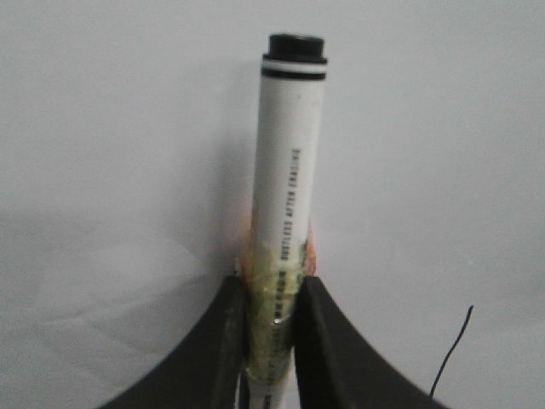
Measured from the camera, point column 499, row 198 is 0.159 m away.
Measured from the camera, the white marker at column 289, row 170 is 0.092 m away.
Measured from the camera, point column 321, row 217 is 0.141 m away.
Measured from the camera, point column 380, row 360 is 0.076 m away.
